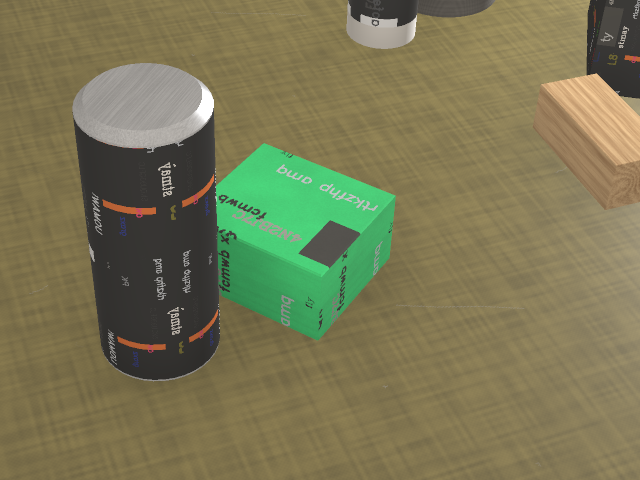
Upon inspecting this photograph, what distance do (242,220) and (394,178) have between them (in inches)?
4.84

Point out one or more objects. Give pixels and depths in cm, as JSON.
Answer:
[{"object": "box", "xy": [298, 238], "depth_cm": 52.4}, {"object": "can", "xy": [151, 217], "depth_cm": 44.6}]

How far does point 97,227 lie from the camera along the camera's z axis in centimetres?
45.9

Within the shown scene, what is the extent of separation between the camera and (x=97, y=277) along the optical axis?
18.96 inches

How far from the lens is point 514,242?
0.591 meters

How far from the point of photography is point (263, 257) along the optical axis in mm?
520

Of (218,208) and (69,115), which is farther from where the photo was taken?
(69,115)

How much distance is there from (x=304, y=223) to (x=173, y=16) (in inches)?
10.46

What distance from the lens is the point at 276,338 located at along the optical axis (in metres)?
0.534

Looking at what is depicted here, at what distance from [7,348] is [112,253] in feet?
0.309

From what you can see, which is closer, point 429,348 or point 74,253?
point 429,348

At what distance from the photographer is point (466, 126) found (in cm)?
66.5

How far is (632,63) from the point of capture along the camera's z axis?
2.225ft

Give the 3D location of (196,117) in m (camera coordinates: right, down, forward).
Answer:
(-0.046, -0.045, 0.434)

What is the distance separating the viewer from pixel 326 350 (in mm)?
529

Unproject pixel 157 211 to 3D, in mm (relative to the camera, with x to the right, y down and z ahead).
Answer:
(-62, -11, 445)

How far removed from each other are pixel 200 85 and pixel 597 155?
0.249 meters

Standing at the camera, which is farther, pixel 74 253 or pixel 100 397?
pixel 74 253
